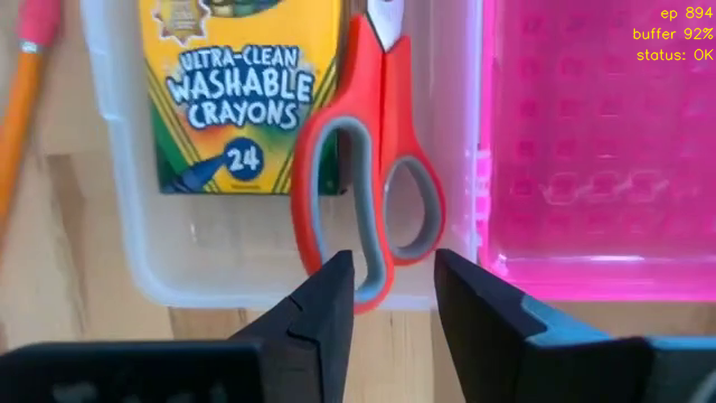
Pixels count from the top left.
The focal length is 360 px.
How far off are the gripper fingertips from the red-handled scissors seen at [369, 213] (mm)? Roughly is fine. 28
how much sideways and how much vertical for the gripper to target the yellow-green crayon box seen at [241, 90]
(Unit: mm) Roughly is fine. left by 55, then up by 48
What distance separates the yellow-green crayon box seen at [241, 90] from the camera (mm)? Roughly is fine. 129
